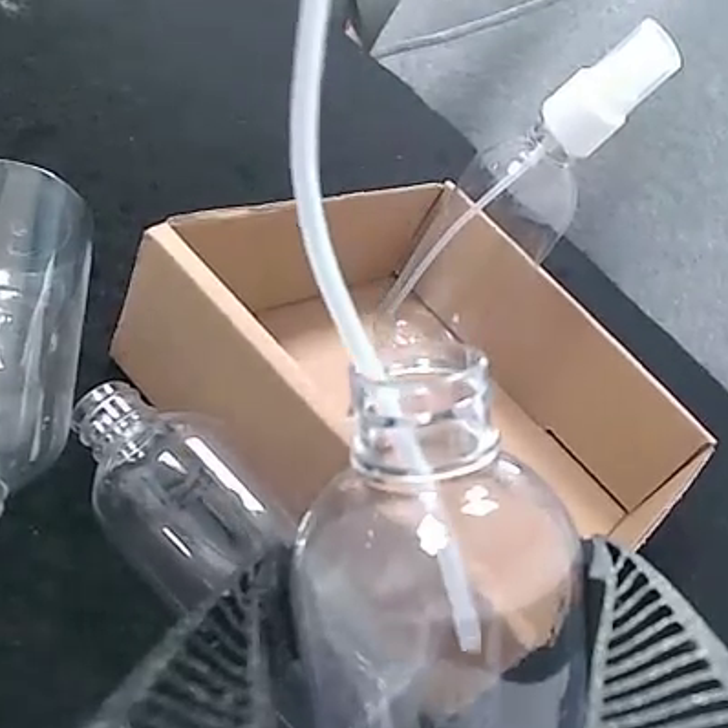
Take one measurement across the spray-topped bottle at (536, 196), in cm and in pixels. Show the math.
Real size ≈ 4.2 cm
Opposite edges: (478, 153), (570, 222)
Size in pixels = √((570 − 478)² + (222 − 153)²) = 115 px
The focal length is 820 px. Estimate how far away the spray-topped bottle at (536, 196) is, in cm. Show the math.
Distance = focal length × real size ÷ size in pixels = 820 × 4.2 ÷ 115 = 29.9 cm
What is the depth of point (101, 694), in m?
0.193
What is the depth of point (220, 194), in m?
0.340
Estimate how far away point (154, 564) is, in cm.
20.9
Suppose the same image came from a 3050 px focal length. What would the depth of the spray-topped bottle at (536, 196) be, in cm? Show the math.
Distance = focal length × real size ÷ size in pixels = 3050 × 4.2 ÷ 115 = 111.4 cm
